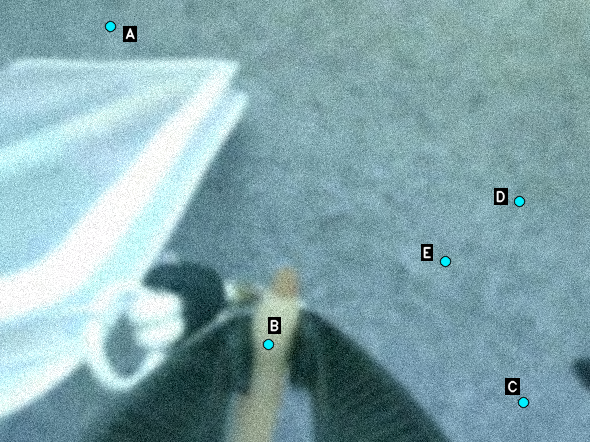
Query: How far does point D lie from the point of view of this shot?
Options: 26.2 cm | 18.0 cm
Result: 26.2 cm
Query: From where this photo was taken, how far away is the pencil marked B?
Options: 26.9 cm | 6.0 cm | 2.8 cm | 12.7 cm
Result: 12.7 cm
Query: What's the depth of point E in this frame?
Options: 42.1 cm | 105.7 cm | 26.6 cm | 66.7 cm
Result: 26.6 cm
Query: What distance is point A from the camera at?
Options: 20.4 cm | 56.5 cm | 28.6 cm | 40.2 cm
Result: 28.6 cm
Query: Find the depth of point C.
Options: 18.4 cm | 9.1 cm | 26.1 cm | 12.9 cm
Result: 26.1 cm
